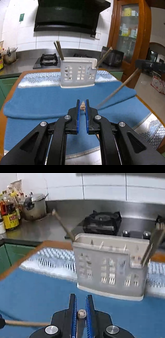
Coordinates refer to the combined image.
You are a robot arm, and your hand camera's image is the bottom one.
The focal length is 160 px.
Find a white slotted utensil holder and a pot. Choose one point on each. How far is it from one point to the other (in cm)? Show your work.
White slotted utensil holder: pixel (110, 269), depth: about 37.4 cm
Pot: pixel (35, 210), depth: about 115.4 cm
Difference in the image plane: about 57.0 cm
Depth difference = 115.4 - 37.4 = 78.0 cm
Distance = sqrt(difference in the image plane^2 + depth difference^2) = sqrt(57.0^2 + 78.0^2) = 96.6 cm
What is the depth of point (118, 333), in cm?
7.8
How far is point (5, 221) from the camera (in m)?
1.030
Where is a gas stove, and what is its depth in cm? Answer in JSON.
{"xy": [103, 223], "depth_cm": 90.9}
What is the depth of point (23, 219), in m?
1.257
